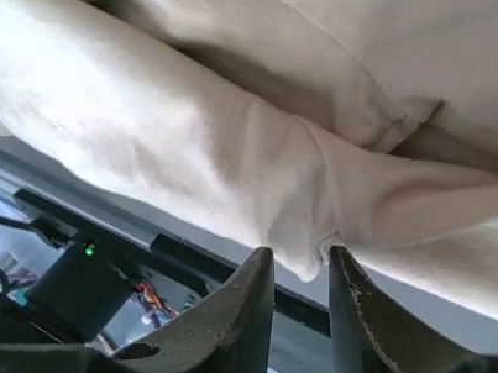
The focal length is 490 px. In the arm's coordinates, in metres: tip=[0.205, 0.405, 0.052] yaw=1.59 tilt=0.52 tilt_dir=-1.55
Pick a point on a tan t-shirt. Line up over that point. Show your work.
Tan t-shirt: at (412, 48)
Spot straight below the gripper: (310, 239)
Gap right in the picture ≈ 0.013 m
Gap up in the picture ≈ 0.060 m
Picture right, in the arm's axes = (cos(yaw), sin(yaw)) = (cos(1.59), sin(1.59)) = (-0.019, 1.000)
Picture up, in the arm's axes = (-sin(yaw), cos(yaw)) = (-1.000, -0.019)
Move = gap right × picture right + gap up × picture up = 0.013 × (-0.019, 1.000) + 0.060 × (-1.000, -0.019) = (-0.060, 0.012) m
New position = tip + move = (0.205, 0.405) + (-0.060, 0.012) = (0.145, 0.417) m
Length of the move = √((-0.060)² + 0.012²) = 0.061 m
Lined up to begin with (within 0.02 m)? 0.061 ≥ 0.02, so no
